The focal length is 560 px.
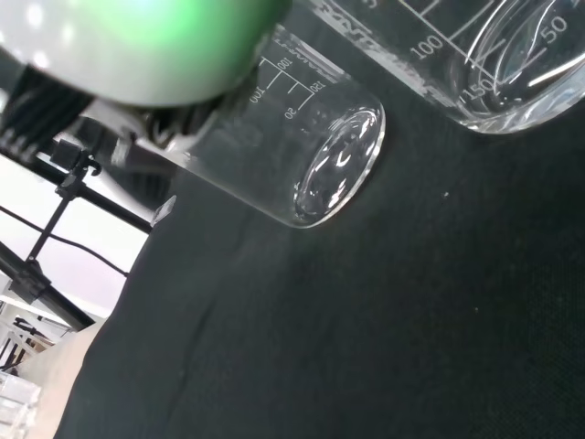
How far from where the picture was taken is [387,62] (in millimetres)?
142

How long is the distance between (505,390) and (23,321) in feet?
13.090

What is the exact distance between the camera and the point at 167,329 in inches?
12.52

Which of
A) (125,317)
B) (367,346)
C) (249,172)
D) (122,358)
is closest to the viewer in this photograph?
(367,346)

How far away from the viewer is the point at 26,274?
1.951ft

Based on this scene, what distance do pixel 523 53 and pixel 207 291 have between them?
20.5 centimetres

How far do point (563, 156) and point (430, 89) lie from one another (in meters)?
0.036

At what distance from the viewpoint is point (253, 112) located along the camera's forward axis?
23.3 cm

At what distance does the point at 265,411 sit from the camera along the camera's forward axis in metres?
0.185

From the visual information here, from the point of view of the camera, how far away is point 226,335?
0.242 metres

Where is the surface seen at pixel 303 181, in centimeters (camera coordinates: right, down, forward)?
(0.4, -1.7, 24.3)

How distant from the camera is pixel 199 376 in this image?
9.65 inches

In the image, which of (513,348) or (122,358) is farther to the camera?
(122,358)

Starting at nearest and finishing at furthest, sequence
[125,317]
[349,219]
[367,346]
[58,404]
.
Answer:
1. [367,346]
2. [349,219]
3. [125,317]
4. [58,404]

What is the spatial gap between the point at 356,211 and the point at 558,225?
8.6cm

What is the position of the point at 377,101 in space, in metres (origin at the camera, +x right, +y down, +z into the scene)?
(0.033, -0.048, 0.224)

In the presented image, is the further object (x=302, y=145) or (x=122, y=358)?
(x=122, y=358)

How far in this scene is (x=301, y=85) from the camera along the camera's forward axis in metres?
0.230

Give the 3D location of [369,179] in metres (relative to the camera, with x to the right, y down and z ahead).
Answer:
(0.027, -0.015, 0.201)

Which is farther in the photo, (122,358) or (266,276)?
(122,358)

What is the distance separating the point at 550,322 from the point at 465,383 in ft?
0.074

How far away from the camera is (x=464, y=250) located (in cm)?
14.1

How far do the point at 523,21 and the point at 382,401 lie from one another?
9.6 cm
